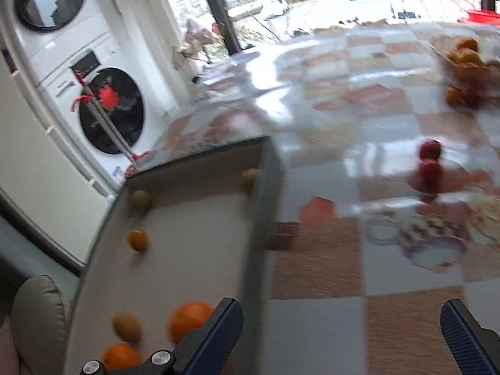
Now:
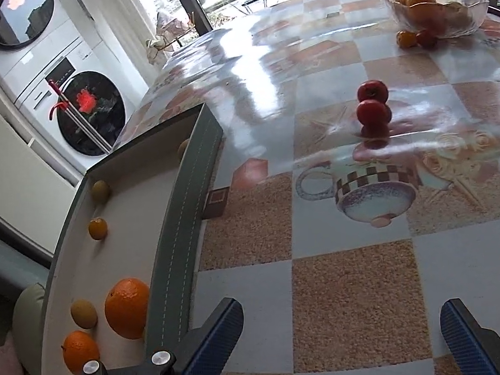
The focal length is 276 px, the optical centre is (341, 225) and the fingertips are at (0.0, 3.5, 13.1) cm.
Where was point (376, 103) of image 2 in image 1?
[436, 163]
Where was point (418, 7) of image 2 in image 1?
[469, 69]
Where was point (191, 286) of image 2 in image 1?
[259, 313]
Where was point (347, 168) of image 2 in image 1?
[411, 220]
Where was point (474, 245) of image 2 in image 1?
out of view
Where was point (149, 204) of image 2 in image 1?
[199, 225]
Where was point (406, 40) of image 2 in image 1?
[453, 96]
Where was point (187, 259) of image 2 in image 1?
[254, 286]
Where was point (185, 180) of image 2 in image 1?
[257, 211]
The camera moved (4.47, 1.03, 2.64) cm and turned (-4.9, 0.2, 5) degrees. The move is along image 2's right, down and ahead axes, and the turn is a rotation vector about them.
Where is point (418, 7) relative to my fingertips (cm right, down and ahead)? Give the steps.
Match in image 1: (469, 69)
Lens distortion: too large to triangulate
Depth by eye ≈ 19.9 cm
Right of the camera ≈ 7.5 cm
Down from the camera ≈ -21.3 cm
From the fingertips = (right, down, depth) − fingertips = (7.5, -21.3, 19.9) − (0.0, 3.5, 13.1) = (7.5, -24.8, 6.8) cm
Between the fingers? no
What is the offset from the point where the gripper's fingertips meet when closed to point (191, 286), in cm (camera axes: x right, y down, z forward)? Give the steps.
Match in image 1: (259, 313)
Lens distortion: too large to triangulate
Depth by eye ≈ 15.4 cm
Right of the camera ≈ -9.5 cm
Down from the camera ≈ 3.9 cm
From the fingertips = (right, down, depth) − fingertips = (-9.5, 3.9, 15.4) − (0.0, 3.5, 13.1) = (-9.5, 0.4, 2.3) cm
Between the fingers? no
